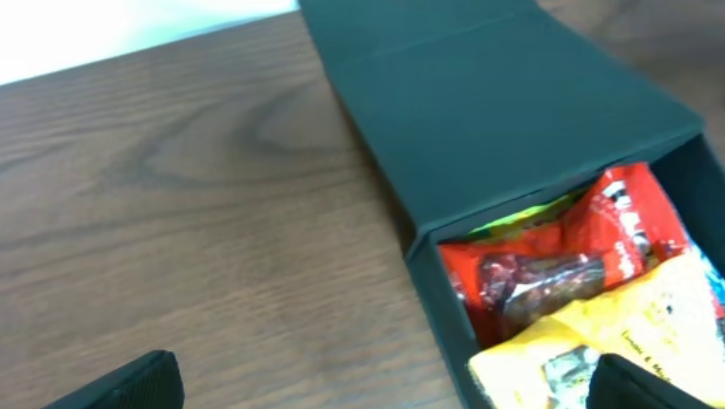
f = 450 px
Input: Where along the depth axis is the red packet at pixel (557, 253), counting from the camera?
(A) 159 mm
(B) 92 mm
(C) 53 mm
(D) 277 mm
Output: (D) 277 mm
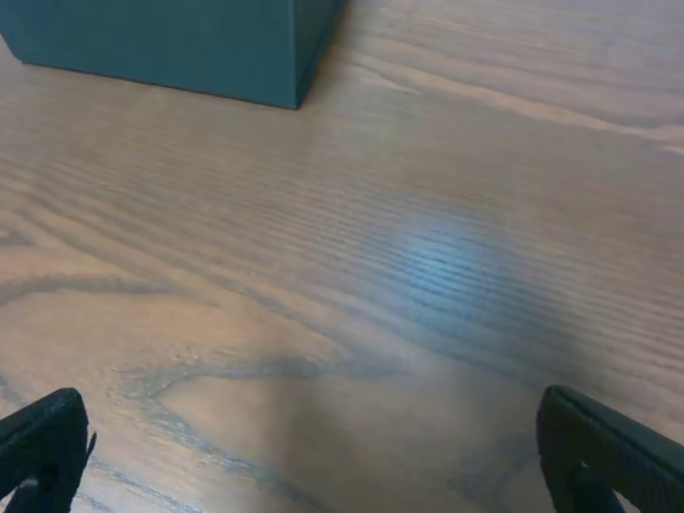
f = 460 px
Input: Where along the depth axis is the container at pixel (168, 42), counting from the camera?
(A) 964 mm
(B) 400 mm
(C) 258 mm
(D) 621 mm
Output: (C) 258 mm
